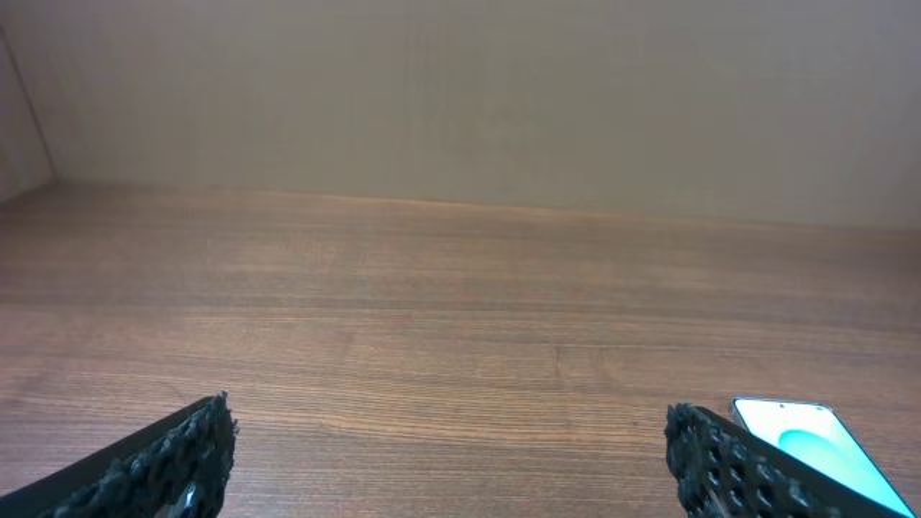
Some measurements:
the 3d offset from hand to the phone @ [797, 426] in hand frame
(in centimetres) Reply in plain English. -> The end effector reaches the phone @ [797, 426] with its fingertips after moving 22.9 centimetres right, 16.7 centimetres down and 16.1 centimetres forward.
